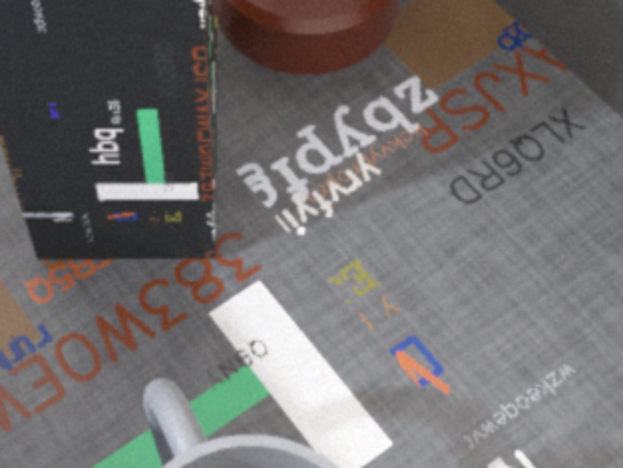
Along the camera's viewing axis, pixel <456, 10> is 53 cm out.
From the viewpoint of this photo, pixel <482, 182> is 49 cm away.
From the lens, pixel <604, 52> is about 49 cm away.
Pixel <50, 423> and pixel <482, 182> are 19 cm apart.
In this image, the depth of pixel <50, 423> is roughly 43 cm.
